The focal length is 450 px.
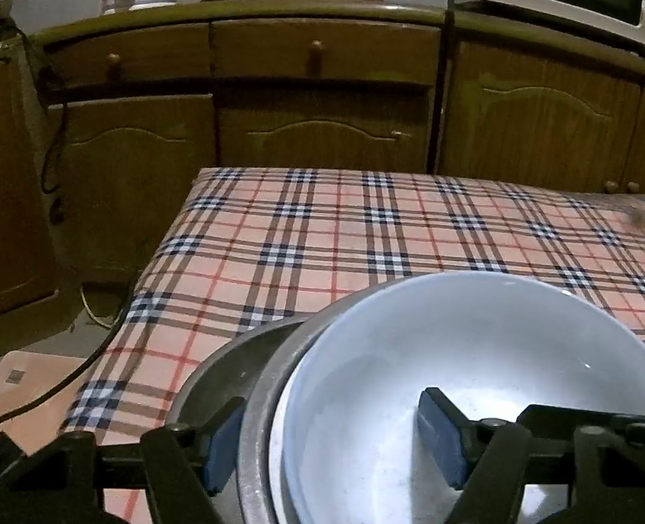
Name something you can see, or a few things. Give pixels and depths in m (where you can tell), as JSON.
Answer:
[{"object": "checked table", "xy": [399, 226], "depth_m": 0.460}, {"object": "metal plate", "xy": [260, 433]}, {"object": "metal bowl", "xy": [224, 365], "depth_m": 0.248}, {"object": "white bowl", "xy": [477, 365], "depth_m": 0.189}, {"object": "cable", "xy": [36, 402]}]

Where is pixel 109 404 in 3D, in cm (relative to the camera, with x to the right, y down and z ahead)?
(-12.6, 8.1, 23.3)

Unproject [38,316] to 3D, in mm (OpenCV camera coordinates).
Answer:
(-639, 108, 863)

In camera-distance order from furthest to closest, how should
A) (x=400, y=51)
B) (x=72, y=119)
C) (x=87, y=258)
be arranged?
1. (x=87, y=258)
2. (x=72, y=119)
3. (x=400, y=51)

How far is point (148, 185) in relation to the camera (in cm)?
77.1

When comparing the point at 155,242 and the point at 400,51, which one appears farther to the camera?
the point at 155,242

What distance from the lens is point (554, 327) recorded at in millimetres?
181

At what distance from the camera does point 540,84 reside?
63.3cm

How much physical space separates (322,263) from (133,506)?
10.17 inches

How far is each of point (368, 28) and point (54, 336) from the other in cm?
90.7

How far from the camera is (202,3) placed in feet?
2.030

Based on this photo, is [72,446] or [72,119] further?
[72,119]

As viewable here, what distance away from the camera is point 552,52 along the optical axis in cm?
60.3

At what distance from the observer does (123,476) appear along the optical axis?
0.272 ft

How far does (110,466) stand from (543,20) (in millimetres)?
874

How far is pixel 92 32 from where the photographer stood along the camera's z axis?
635 millimetres

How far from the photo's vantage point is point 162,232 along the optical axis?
0.820 metres

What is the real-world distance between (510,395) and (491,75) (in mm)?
608
